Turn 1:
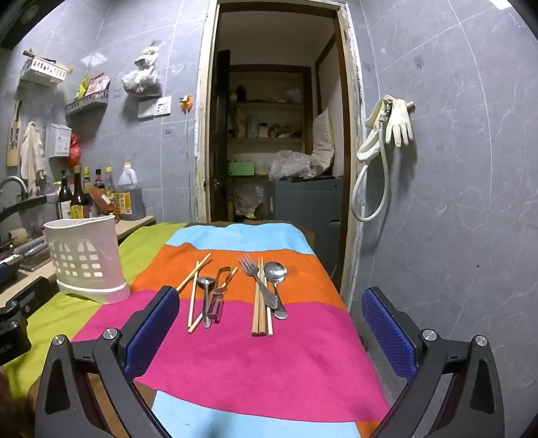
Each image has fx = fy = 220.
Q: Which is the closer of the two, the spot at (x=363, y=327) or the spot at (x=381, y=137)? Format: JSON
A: {"result": "spot at (x=381, y=137)"}
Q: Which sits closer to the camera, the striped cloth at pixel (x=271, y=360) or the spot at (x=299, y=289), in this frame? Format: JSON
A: {"result": "striped cloth at pixel (x=271, y=360)"}
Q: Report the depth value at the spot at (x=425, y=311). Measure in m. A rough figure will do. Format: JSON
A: {"result_m": 0.58}
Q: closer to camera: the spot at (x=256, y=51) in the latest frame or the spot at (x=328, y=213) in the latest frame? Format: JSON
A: {"result": "spot at (x=328, y=213) in the latest frame"}
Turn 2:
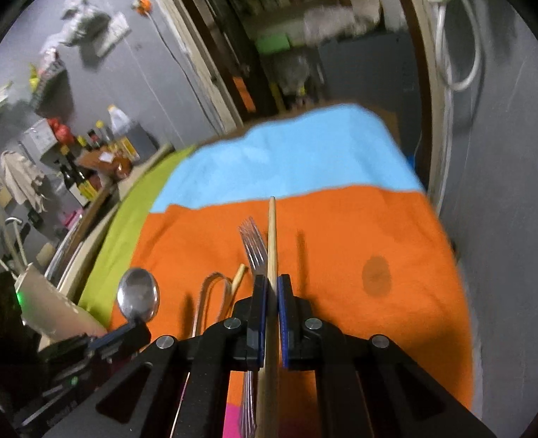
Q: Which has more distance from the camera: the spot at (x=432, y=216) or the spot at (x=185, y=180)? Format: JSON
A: {"result": "spot at (x=185, y=180)"}
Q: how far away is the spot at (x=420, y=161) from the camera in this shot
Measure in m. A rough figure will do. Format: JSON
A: {"result_m": 0.77}
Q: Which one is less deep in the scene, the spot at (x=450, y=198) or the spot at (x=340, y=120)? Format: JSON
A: {"result": "spot at (x=340, y=120)"}
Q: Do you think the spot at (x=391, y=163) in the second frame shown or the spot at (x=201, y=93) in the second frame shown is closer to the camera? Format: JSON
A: {"result": "spot at (x=391, y=163) in the second frame shown"}
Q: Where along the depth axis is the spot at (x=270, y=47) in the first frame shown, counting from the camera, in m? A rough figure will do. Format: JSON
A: {"result_m": 1.76}
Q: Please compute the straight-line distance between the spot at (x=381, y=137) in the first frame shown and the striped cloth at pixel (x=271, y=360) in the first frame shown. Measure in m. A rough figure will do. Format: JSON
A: {"result_m": 0.86}
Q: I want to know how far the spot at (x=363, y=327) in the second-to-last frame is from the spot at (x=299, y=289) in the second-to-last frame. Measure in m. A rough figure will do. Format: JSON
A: {"result_m": 0.95}
